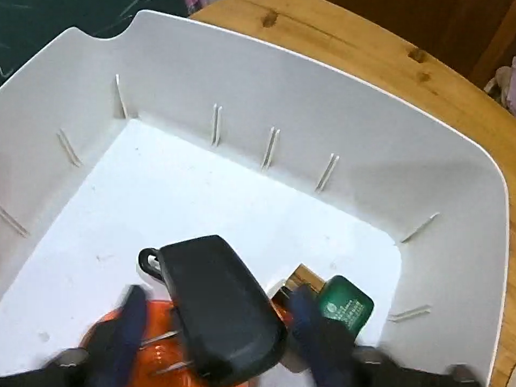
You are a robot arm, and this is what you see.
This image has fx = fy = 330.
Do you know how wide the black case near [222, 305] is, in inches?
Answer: 1.3 in
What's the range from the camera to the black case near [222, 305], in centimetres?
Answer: 10.9 cm
